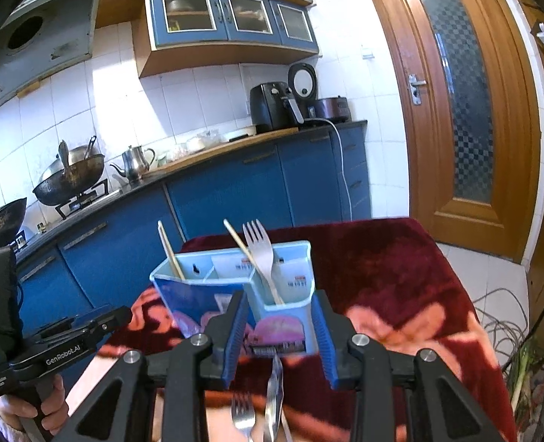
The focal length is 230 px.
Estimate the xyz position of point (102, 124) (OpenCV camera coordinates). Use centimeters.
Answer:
(-80.9, -48.0, 81.9)

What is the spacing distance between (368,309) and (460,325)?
0.438 feet

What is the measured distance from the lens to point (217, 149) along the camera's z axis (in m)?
0.730

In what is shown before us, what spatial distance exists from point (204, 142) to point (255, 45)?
0.604 m

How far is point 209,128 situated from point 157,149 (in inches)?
12.63

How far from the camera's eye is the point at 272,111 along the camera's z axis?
3.577 ft

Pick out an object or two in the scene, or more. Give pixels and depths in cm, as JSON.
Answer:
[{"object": "single chopstick", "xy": [237, 238], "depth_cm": 26.5}, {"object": "maroon floral cloth", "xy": [391, 278], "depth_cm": 30.6}]

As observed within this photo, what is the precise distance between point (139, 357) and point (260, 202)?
83.9cm

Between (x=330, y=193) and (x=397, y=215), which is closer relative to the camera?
(x=330, y=193)

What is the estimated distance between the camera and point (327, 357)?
2.84 inches

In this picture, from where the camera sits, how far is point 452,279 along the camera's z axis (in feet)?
0.839

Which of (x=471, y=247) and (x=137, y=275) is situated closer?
(x=137, y=275)

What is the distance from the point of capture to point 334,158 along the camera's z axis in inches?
45.98

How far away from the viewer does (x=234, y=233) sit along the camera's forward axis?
0.265 meters

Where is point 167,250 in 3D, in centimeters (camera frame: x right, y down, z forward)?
(-14.2, 3.8, 29.0)

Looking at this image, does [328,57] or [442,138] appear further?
[328,57]

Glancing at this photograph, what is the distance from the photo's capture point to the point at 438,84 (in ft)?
2.737

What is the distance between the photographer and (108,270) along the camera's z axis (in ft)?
1.784
